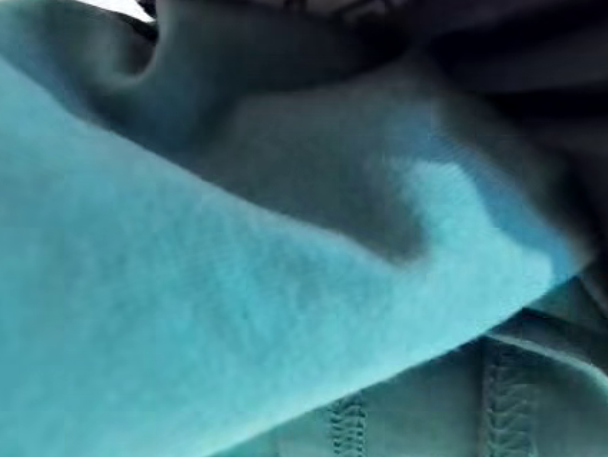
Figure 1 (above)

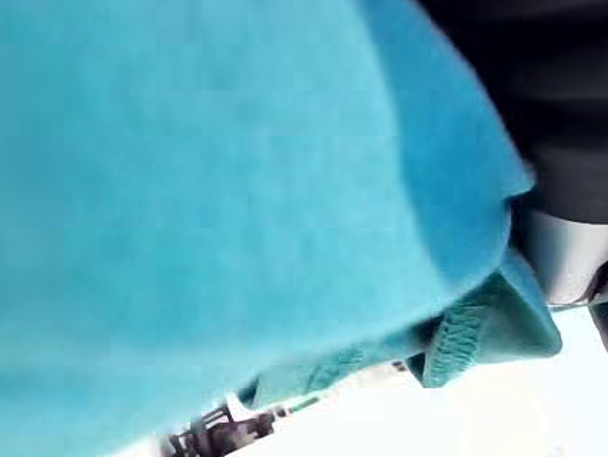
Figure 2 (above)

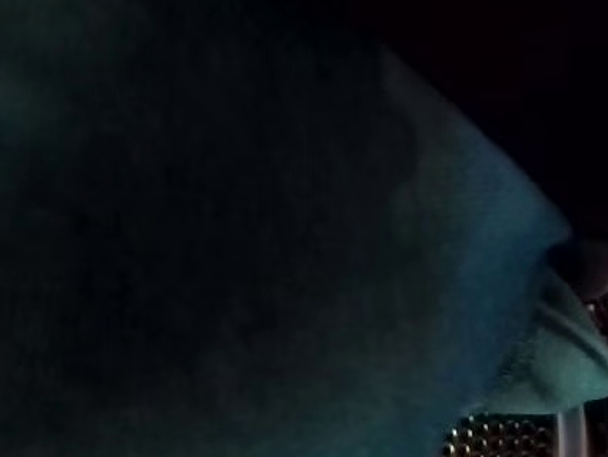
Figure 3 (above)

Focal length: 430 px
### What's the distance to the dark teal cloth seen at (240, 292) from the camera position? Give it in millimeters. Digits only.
65

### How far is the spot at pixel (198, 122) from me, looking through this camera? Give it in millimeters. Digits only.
59

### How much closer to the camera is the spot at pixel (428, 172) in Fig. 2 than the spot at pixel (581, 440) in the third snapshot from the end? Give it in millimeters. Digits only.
26

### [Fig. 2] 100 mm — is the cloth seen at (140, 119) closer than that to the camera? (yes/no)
yes

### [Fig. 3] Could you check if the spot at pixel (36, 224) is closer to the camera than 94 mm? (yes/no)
yes

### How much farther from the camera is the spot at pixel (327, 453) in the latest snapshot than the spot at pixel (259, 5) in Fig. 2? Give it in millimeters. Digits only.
30

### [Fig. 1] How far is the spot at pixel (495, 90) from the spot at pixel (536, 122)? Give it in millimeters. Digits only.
8

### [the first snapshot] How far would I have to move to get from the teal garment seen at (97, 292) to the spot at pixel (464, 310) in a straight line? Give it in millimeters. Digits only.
50

